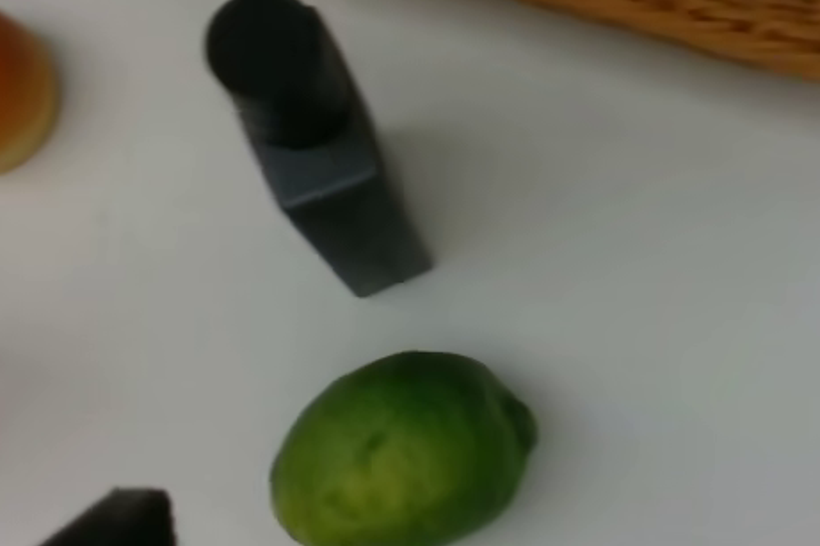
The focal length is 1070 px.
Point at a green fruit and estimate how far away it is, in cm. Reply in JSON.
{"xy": [401, 454], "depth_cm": 32.3}
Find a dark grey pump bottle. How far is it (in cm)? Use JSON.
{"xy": [305, 128], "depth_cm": 28.7}
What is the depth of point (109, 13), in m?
0.44
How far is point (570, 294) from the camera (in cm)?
40.3
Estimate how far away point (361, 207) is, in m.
0.31
